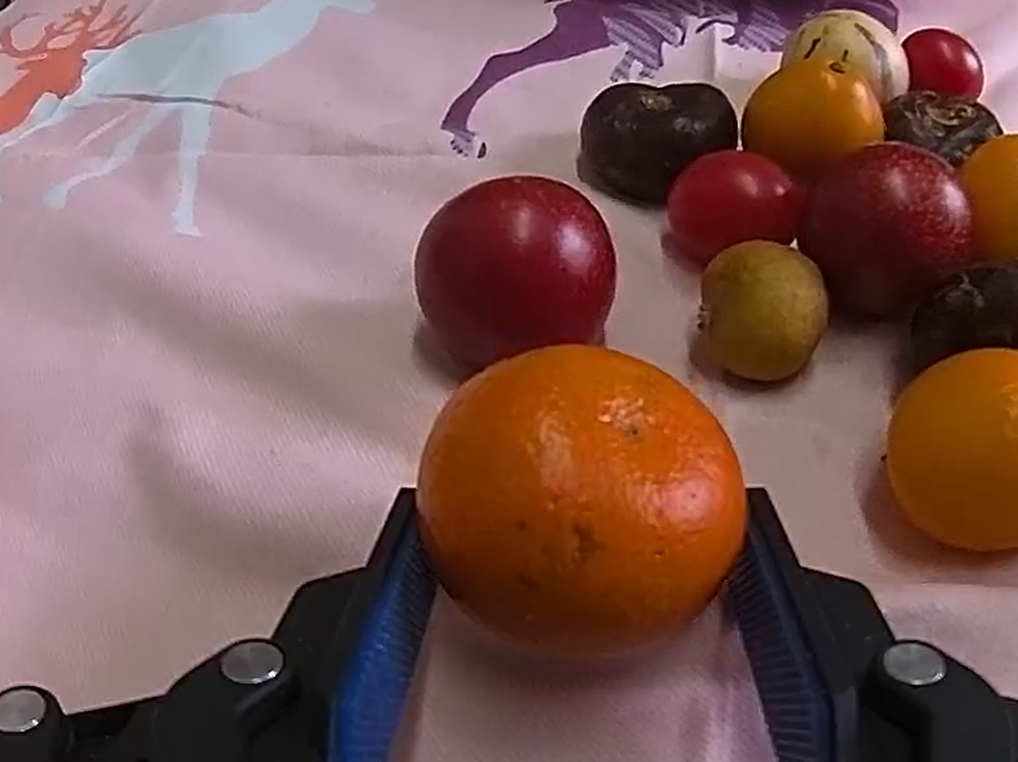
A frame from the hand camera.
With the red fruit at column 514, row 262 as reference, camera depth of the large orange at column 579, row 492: closer.
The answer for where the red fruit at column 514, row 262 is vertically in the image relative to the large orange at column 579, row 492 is up.
